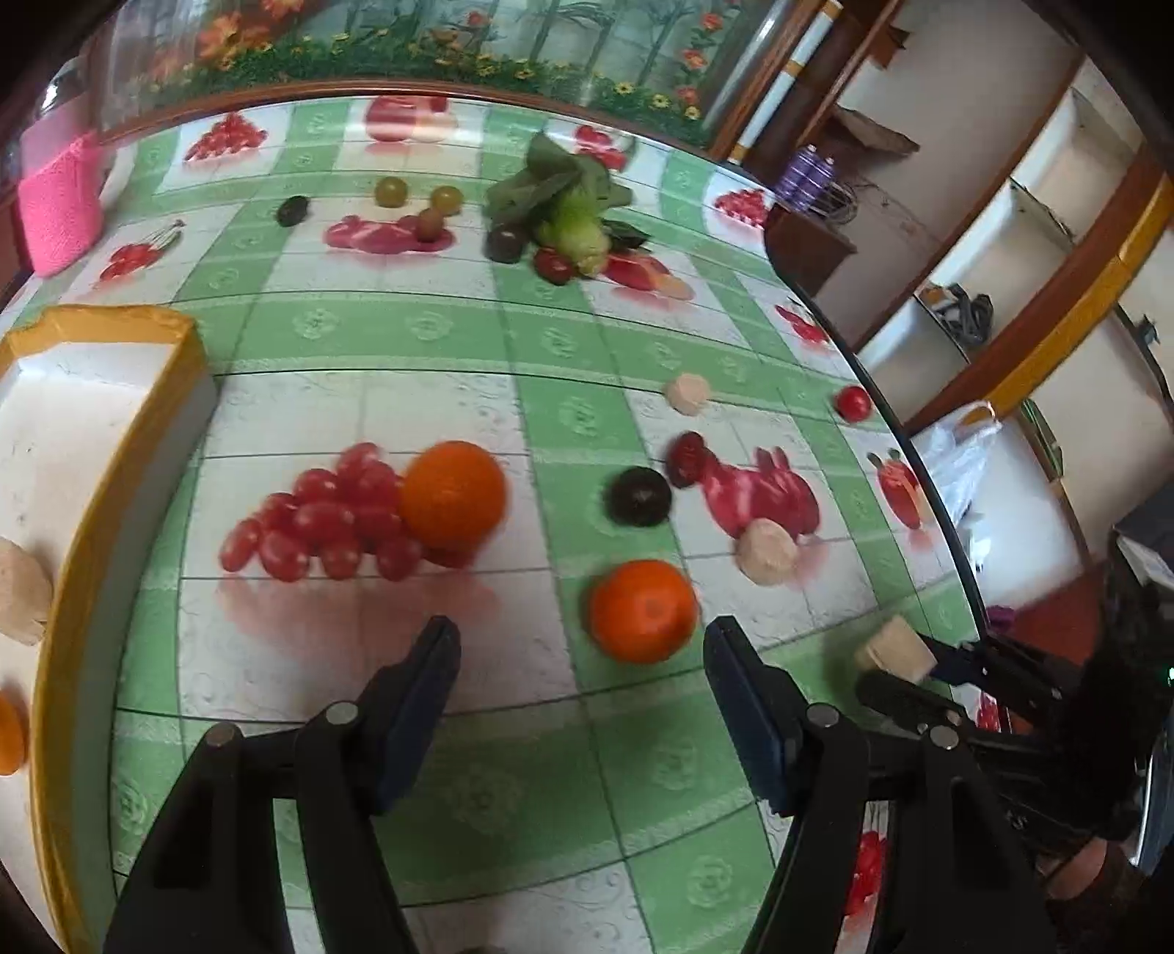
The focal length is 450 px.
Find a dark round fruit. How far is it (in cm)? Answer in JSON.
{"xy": [637, 494], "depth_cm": 16.8}
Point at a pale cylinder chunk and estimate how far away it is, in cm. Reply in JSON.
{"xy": [768, 555], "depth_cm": 18.4}
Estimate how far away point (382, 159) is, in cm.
28.2
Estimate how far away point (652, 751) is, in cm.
13.8
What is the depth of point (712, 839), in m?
0.12
